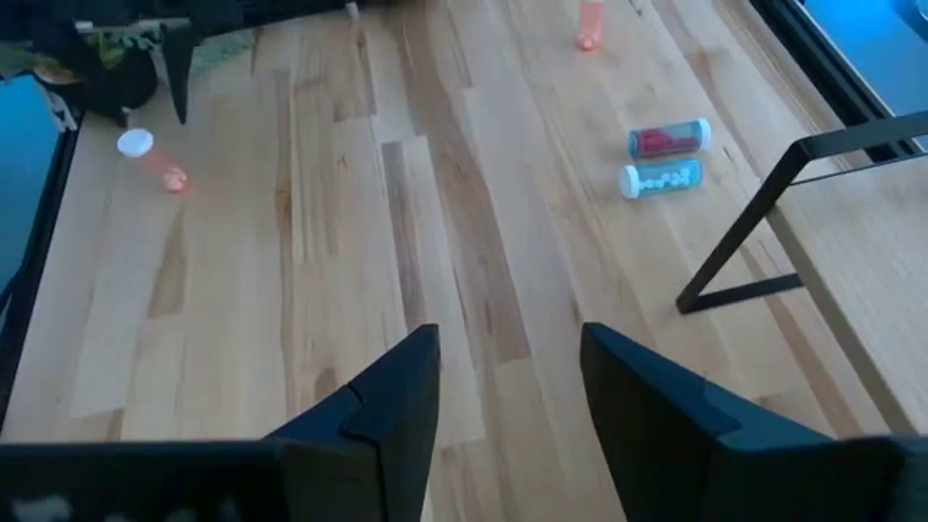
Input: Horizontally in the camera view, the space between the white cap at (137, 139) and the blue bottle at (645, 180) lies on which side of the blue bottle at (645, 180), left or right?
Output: left
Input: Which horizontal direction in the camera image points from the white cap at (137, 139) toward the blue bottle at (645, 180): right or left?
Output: right
